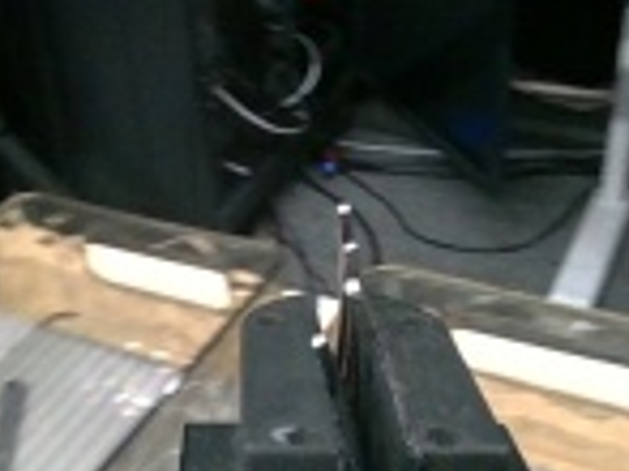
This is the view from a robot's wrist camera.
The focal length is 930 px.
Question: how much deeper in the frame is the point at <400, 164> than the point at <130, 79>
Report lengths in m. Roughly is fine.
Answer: 0.4

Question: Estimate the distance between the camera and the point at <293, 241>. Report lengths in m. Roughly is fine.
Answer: 1.7

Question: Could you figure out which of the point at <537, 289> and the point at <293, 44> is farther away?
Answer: point at <293, 44>

